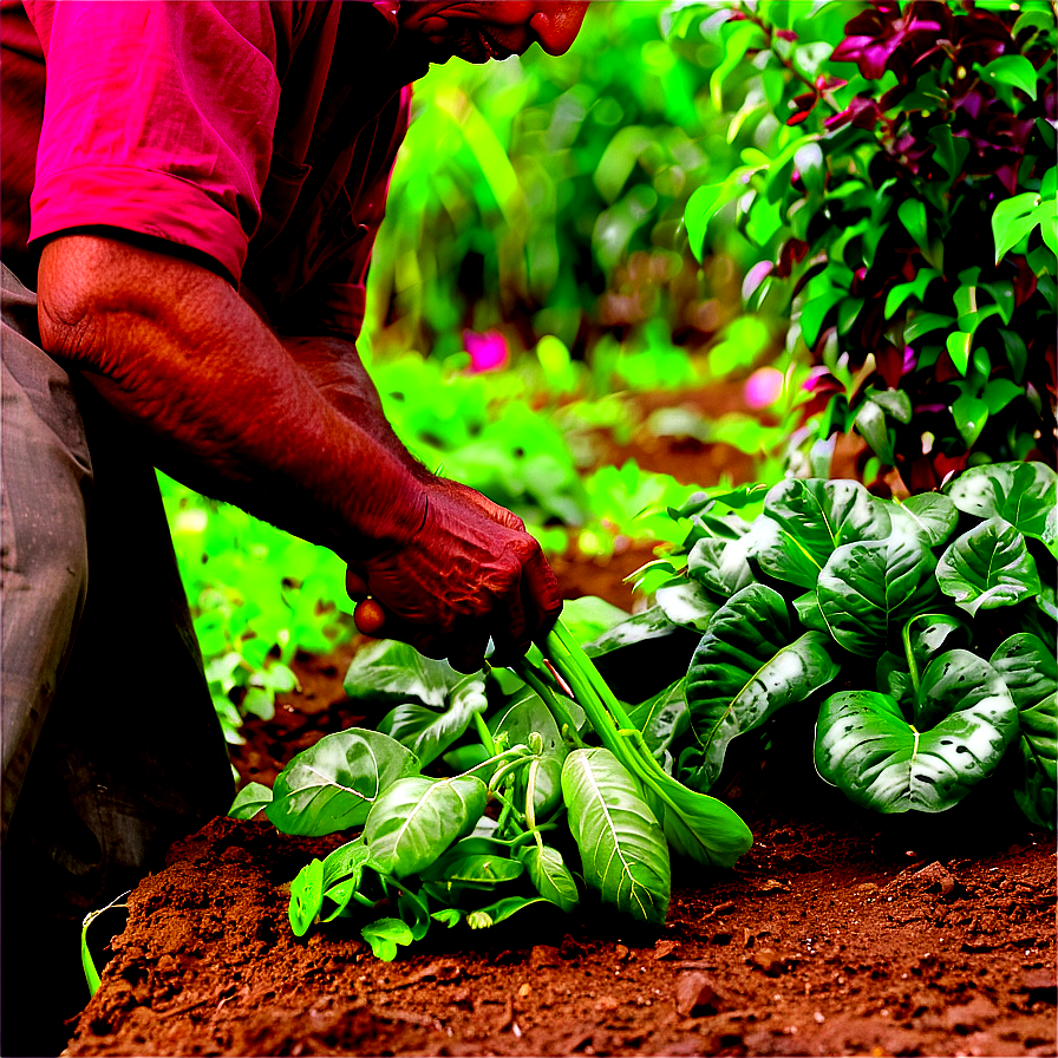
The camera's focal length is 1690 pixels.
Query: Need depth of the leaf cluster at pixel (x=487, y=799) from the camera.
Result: Approx. 96.7 cm
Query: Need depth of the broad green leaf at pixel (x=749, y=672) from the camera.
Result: Approx. 112.0 cm
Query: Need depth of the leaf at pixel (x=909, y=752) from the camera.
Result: Approx. 102.5 cm
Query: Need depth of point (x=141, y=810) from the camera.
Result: Approx. 105.2 cm
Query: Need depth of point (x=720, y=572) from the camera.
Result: Approx. 118.4 cm
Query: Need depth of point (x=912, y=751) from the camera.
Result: Approx. 102.5 cm
